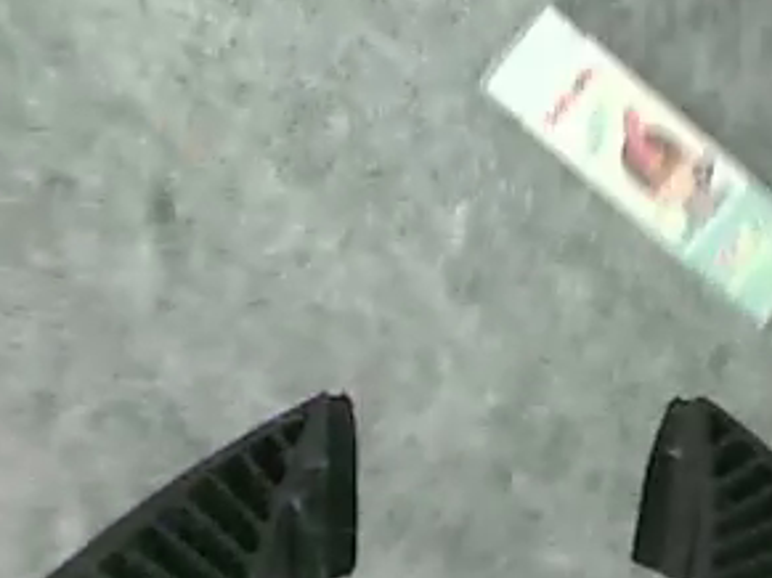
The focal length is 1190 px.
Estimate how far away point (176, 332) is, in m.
0.203
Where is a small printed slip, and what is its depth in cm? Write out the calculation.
Location: (561, 80)
Edge pixels: (619, 207), (691, 122)
Apparent size = sqrt((691 - 619)^2 + (207 - 122)^2) = 111 px
Real size: about 1.9 cm
Depth = focal length * real size / apparent size = 1190 * 1.9 / 111 = 20.4 cm
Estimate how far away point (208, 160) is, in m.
0.198
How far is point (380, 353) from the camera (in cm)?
20.6
